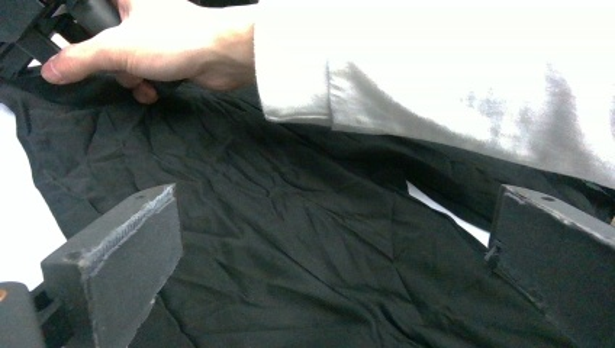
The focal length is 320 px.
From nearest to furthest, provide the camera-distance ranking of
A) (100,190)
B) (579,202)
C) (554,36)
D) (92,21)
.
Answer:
(554,36) < (100,190) < (92,21) < (579,202)

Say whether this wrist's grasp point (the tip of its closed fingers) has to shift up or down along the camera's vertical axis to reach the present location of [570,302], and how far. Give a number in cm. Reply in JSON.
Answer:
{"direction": "down", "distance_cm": 2.0}

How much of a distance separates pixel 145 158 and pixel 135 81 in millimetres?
67

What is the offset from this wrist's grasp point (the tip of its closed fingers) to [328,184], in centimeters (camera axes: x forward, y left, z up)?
(11.5, -0.6, 0.0)

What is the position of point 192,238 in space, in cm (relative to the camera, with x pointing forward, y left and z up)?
(17.8, 6.5, -3.6)

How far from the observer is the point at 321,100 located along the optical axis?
197 mm

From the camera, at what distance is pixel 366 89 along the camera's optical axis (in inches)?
7.28

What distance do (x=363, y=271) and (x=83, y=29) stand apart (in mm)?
266

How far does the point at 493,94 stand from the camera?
0.546 ft

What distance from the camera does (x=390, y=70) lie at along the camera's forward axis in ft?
0.581

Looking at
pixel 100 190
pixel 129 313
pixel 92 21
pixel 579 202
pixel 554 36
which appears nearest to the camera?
pixel 129 313

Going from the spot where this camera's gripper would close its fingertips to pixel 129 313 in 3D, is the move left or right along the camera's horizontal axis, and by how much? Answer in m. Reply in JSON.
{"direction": "left", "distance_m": 0.046}

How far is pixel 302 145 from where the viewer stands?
256mm

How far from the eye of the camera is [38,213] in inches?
6.78

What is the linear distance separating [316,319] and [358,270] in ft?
0.129

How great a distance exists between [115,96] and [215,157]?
10.3 centimetres

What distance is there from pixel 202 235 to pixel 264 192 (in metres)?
0.052

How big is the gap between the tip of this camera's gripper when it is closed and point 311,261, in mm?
79

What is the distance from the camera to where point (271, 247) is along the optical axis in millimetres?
182

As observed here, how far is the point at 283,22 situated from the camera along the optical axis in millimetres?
191

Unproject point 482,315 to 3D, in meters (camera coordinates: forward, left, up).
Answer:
(0.172, -0.096, -0.078)

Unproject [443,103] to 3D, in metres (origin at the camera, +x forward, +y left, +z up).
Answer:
(0.176, -0.076, 0.040)

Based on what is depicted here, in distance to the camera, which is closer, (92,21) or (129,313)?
(129,313)

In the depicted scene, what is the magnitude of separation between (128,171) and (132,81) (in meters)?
0.078

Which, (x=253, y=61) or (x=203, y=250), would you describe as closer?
(x=203, y=250)

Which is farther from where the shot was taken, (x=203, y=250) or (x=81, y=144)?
(x=81, y=144)

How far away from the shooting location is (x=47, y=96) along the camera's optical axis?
0.235m
